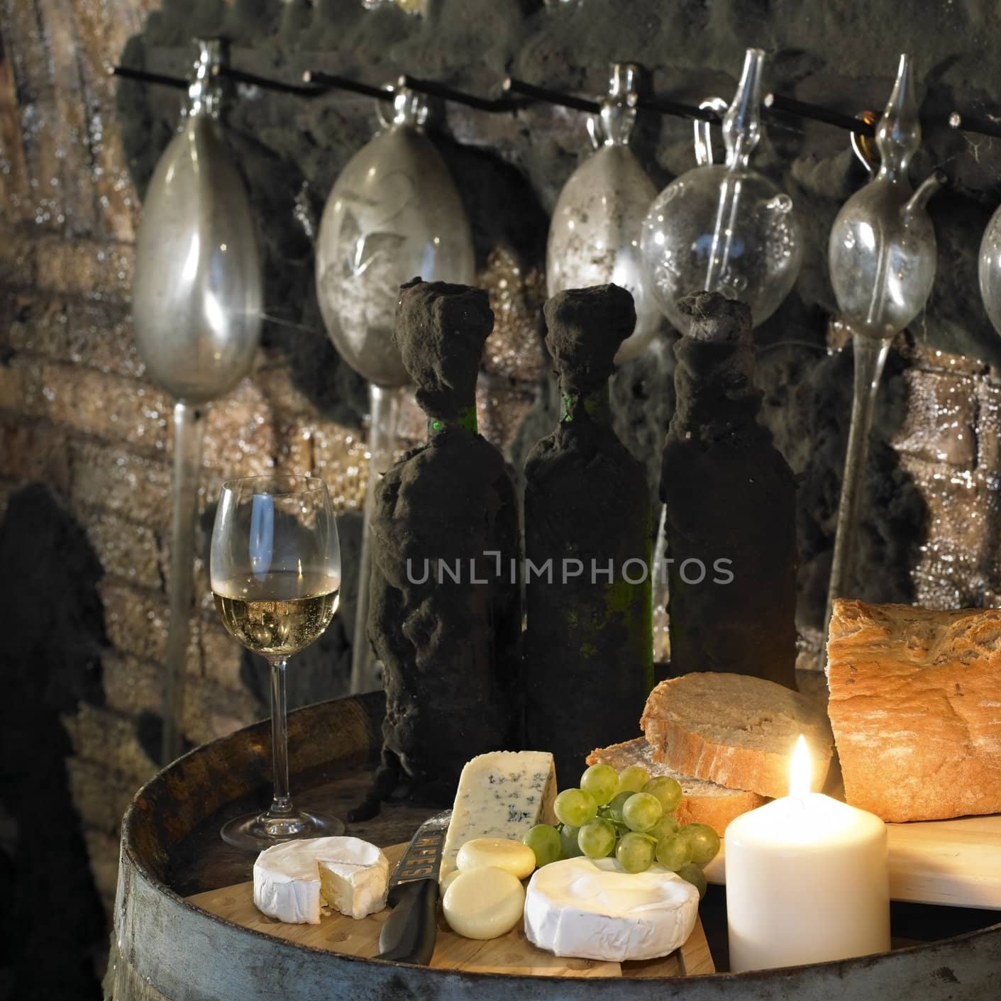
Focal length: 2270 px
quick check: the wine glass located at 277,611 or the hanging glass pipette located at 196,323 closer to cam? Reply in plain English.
The wine glass is the nearer one.
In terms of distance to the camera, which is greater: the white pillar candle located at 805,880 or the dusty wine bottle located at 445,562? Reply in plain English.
The dusty wine bottle is deeper.
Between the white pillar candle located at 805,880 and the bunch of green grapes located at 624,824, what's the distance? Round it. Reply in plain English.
Roughly 0.1 meters.
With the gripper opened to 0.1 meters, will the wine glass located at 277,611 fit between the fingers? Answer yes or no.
yes
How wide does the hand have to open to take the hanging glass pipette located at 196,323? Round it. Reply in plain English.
Best guess: 0.1 meters.
